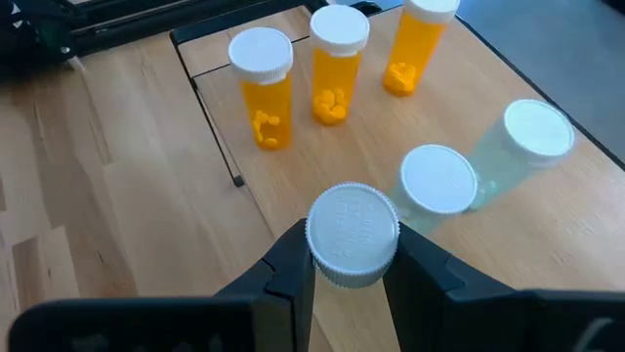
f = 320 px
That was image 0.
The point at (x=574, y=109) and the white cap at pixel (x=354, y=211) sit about 1980 mm from each other.
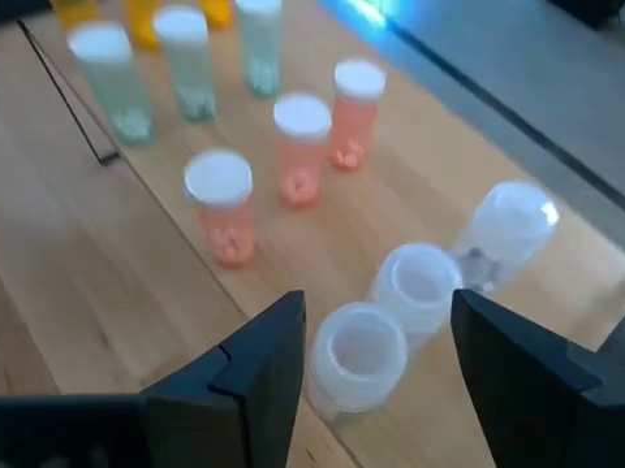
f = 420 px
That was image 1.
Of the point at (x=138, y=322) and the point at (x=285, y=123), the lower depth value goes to the point at (x=285, y=123).
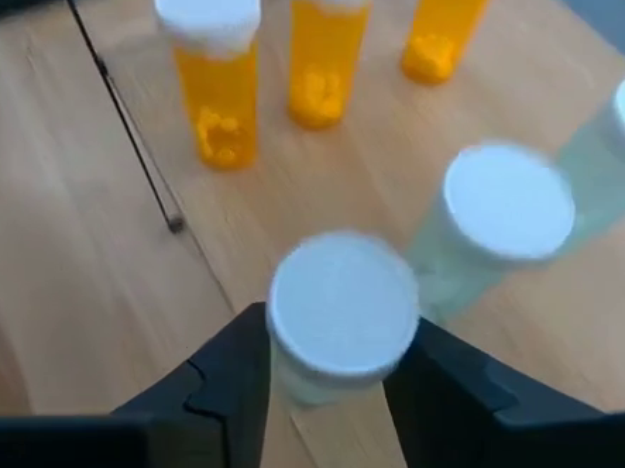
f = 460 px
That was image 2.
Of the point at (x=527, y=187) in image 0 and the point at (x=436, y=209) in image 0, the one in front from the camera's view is the point at (x=436, y=209) in image 0.
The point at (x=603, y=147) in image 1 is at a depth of 1720 mm.
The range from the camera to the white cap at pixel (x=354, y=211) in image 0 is 87 mm.
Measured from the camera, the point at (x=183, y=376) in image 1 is 64 mm away.
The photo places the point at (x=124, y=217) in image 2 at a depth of 311 mm.
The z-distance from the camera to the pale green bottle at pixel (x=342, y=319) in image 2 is 76 mm.
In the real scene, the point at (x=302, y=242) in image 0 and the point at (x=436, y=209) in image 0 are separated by 45 mm, point to point.
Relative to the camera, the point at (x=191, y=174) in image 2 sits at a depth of 160 mm.
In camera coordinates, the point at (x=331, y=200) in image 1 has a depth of 246 mm.
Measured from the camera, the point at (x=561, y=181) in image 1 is 1604 mm away.
